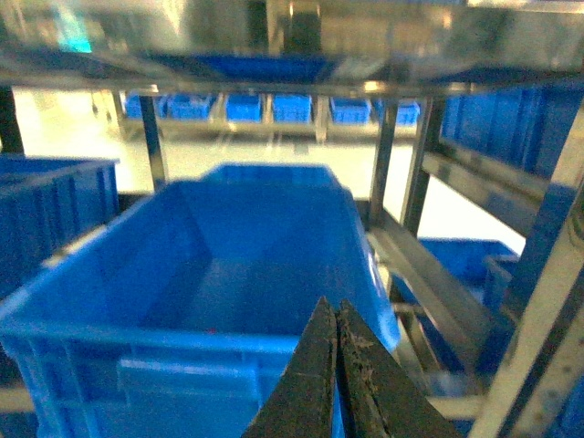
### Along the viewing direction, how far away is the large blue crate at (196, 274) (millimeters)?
~669 millimeters

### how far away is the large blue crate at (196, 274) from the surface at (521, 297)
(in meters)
~0.506 meters

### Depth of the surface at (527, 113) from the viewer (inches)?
~26.3 inches

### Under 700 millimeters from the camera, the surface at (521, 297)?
Yes

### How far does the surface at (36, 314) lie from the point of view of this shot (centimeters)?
~32.2 centimeters

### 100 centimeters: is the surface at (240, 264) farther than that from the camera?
No

